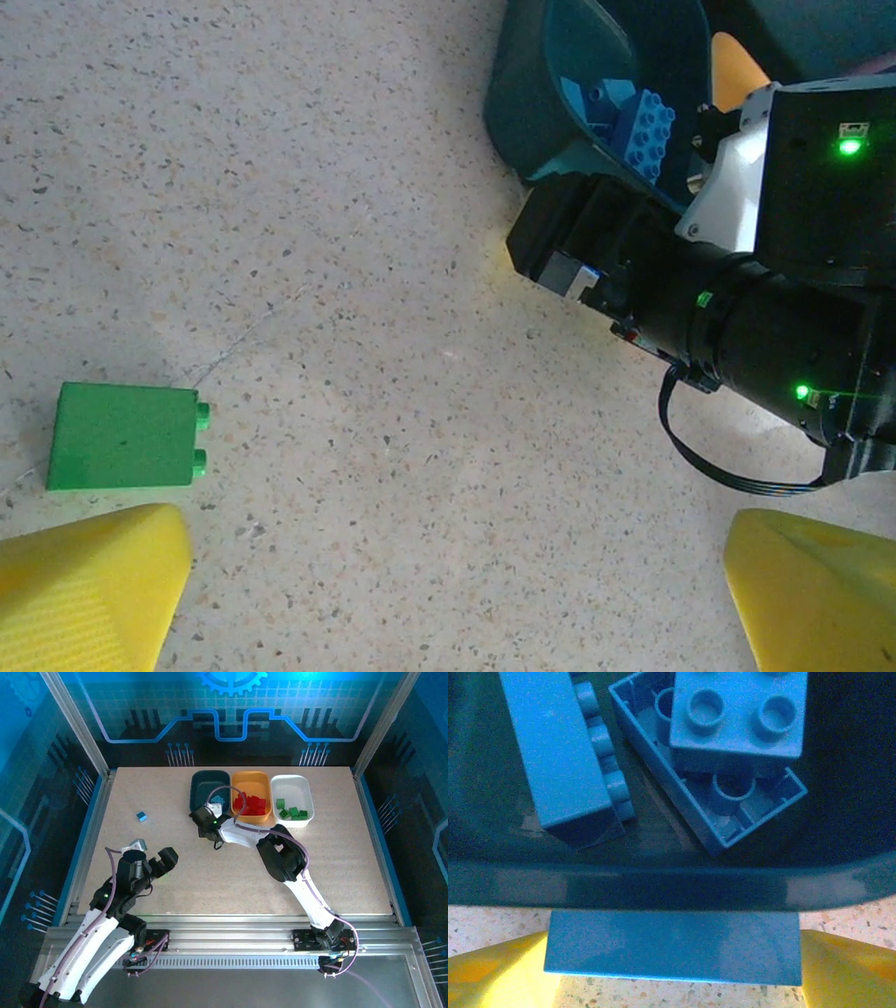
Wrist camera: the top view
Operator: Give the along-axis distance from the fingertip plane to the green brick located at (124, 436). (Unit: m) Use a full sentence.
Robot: Depth-wise, along the approach, the green brick located at (124, 436) lies in front of the fingers by 0.06 meters.
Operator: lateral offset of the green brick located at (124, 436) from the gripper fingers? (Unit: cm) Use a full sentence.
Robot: The left-right offset of the green brick located at (124, 436) with respect to the end effector is 10 centimeters to the left.
